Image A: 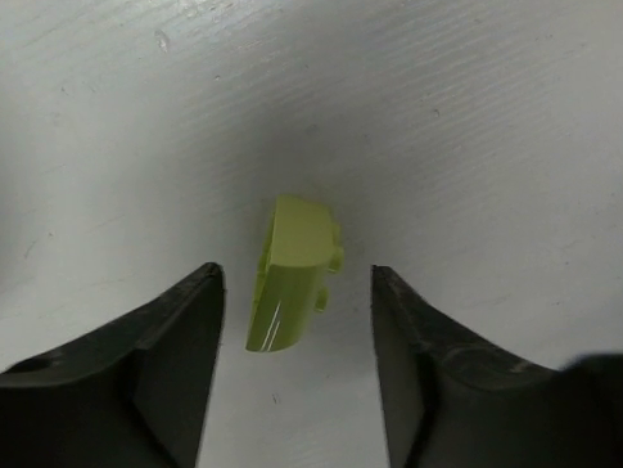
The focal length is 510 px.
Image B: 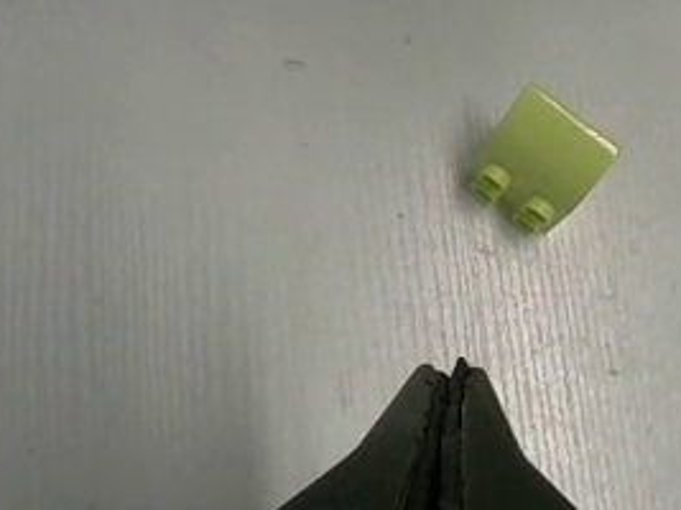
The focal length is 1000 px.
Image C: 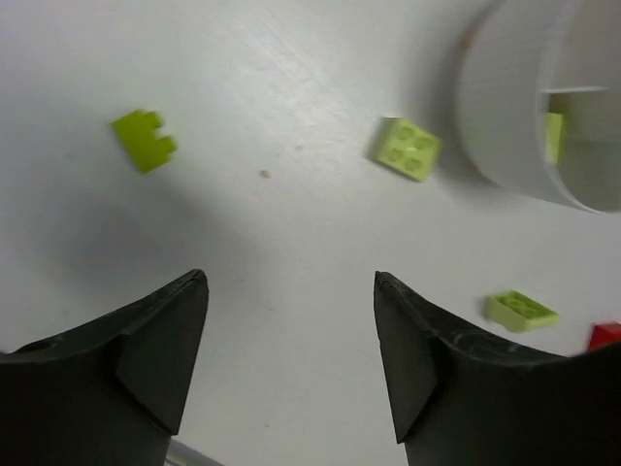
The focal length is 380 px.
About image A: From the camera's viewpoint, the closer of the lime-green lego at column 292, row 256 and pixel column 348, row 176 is the lime-green lego at column 292, row 256.
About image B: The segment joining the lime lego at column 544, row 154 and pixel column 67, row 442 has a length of 16 centimetres.
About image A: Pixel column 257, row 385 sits 22 centimetres from the camera.
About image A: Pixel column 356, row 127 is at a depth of 17 centimetres.
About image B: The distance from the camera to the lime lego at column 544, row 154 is 27 centimetres.
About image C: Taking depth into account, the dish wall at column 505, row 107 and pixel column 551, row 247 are 19 centimetres apart.
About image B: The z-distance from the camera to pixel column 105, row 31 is 32 centimetres.
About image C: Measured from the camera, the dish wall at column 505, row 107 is 22 centimetres away.
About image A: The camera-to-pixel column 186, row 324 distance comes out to 11 centimetres.
